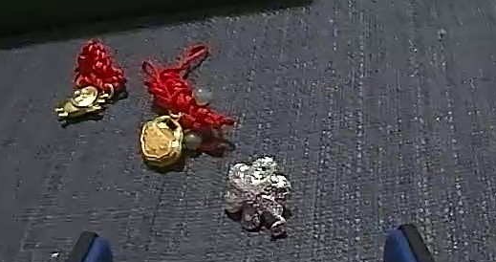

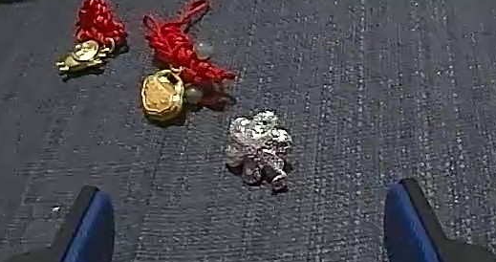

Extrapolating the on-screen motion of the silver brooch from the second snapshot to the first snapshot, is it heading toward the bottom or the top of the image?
the bottom
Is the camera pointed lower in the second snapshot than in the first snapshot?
yes
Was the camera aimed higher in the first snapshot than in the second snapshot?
yes
